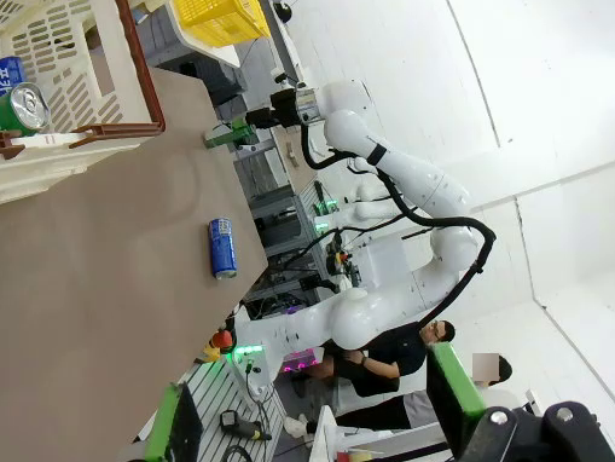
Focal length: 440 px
the blue can at 6,76 camera distance: 1.4 feet.
depth of the green can at 10,109: 1.0 feet.
pixel 288,217 or the basket wall at 74,44 nearer camera: The basket wall at 74,44.
distance camera to pixel 566,152: 14.0 feet.
depth excess of pixel 604,130 over pixel 81,315: 11.7 feet.
Euclidean the green can at 10,109–the basket wall at 74,44: 0.6 feet.
depth at pixel 574,156: 14.0 feet.
